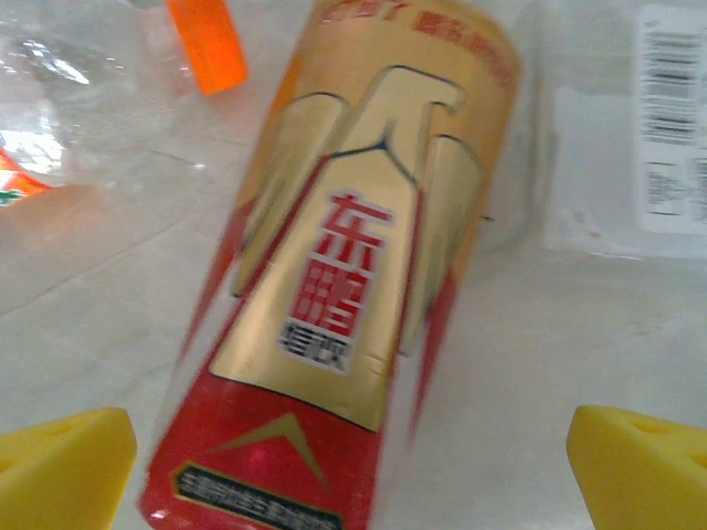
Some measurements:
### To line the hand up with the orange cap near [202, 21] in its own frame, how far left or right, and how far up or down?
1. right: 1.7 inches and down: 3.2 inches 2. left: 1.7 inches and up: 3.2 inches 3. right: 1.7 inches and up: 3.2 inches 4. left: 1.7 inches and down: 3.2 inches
2.

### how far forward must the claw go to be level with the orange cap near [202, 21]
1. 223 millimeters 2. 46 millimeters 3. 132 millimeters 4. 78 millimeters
4.

